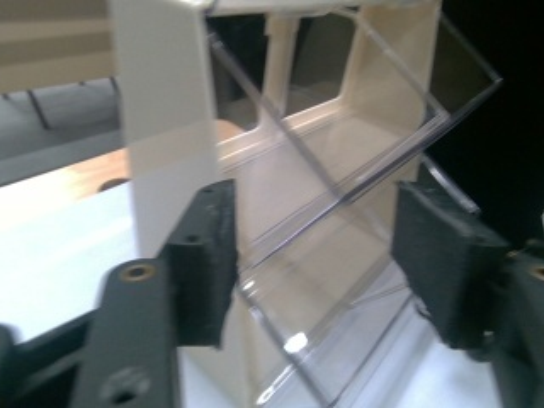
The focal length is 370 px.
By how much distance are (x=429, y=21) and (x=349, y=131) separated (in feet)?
0.404

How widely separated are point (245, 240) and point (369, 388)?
184 mm

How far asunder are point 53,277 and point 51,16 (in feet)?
4.907

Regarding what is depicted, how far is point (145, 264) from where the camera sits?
74mm

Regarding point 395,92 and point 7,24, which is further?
point 7,24

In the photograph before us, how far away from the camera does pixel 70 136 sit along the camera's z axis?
1.924 m

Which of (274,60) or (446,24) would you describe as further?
(446,24)

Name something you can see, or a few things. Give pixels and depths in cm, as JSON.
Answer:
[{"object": "box", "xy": [318, 170], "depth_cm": 13.9}]

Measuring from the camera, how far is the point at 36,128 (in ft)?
6.409

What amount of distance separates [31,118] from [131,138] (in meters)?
2.233

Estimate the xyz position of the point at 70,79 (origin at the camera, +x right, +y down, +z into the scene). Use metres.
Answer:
(-0.856, -0.532, 1.576)

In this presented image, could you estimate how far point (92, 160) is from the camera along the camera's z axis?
20.64 inches

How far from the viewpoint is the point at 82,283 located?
0.337 m

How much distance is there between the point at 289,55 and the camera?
30.7 centimetres

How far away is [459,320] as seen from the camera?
8.0 cm

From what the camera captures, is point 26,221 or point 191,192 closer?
point 191,192

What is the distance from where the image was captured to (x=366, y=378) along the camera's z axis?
0.303 meters

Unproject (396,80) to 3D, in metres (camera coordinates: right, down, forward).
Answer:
(0.127, -0.126, 0.372)
